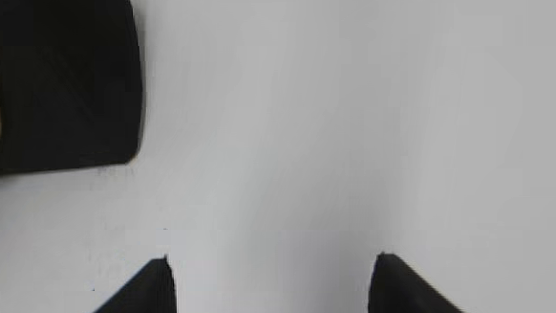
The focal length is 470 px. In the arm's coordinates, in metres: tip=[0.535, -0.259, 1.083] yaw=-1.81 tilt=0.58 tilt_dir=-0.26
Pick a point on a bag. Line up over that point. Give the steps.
Bag: at (59, 80)
Going straight down, the gripper lands at: (264, 276)
Offset right in the picture: about -0.135 m
Offset up in the picture: about 0.130 m
Picture right, in the arm's axes = (cos(yaw), sin(yaw)) = (cos(-1.81), sin(-1.81)) = (-0.237, -0.972)
Picture up, in the arm's axes = (-sin(yaw), cos(yaw)) = (0.972, -0.237)
Move = offset right * picture right + offset up * picture up = -0.135 * (-0.237, -0.972) + 0.130 * (0.972, -0.237) = (0.158, 0.100) m
Target = tip + move = (0.535, -0.259) + (0.158, 0.100) = (0.693, -0.159) m
Distance to move = sqrt(0.158^2 + 0.100^2) = 0.187 m
Already lined up (within 0.02 m)? 0.187 >= 0.02, so no
